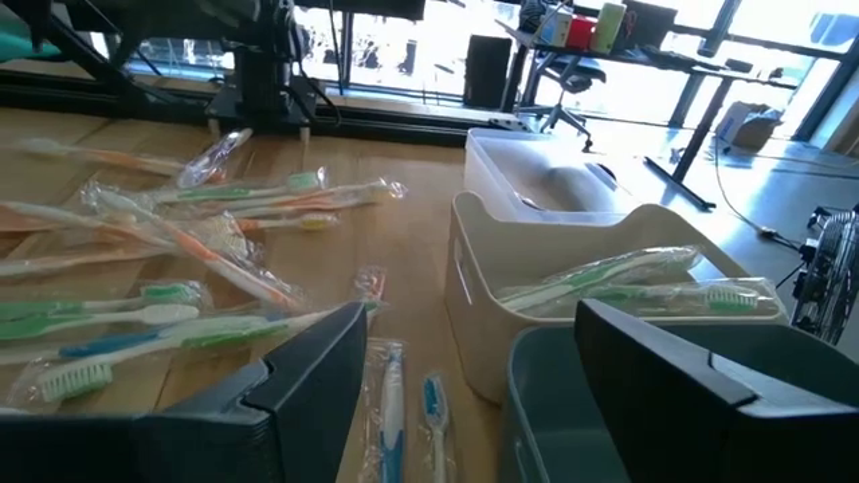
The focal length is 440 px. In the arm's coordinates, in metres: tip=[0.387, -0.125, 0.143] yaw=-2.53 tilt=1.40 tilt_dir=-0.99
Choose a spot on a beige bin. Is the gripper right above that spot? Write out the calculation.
Beige bin: at (505, 254)
Spot straight below the gripper: below the picture
Error right in the picture ≈ 0.062 m
Error up in the picture ≈ 0.221 m
Picture right, in the arm's axes = (cos(yaw), sin(yaw)) = (cos(-2.53), sin(-2.53)) = (-0.819, -0.574)
Picture up, in the arm's axes = (-sin(yaw), cos(yaw)) = (0.574, -0.819)
Move = error right · picture right + error up · picture up = 0.062 · (-0.819, -0.574) + 0.221 · (0.574, -0.819) = (0.076, -0.217) m
Target = tip + move = (0.387, -0.125) + (0.076, -0.217) = (0.463, -0.342) m
Length of the move = √(0.076² + (-0.217)²) = 0.230 m
Lined up (within 0.02 m)? 0.230 ≥ 0.02, so no
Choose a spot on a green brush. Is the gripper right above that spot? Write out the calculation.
Green brush: at (175, 293)
Spot straight below the gripper: below the picture
Error right in the picture ≈ -0.166 m
Error up in the picture ≈ 0.142 m
Picture right, in the arm's axes = (cos(yaw), sin(yaw)) = (cos(-2.53), sin(-2.53)) = (-0.819, -0.574)
Picture up, in the arm's axes = (-sin(yaw), cos(yaw)) = (0.574, -0.819)
Move = error right · picture right + error up · picture up = -0.166 · (-0.819, -0.574) + 0.142 · (0.574, -0.819) = (0.217, -0.021) m
Target = tip + move = (0.387, -0.125) + (0.217, -0.021) = (0.604, -0.146) m
Length of the move = √(0.217² + (-0.021)²) = 0.218 m
Lined up (within 0.02 m)? 0.218 ≥ 0.02, so no
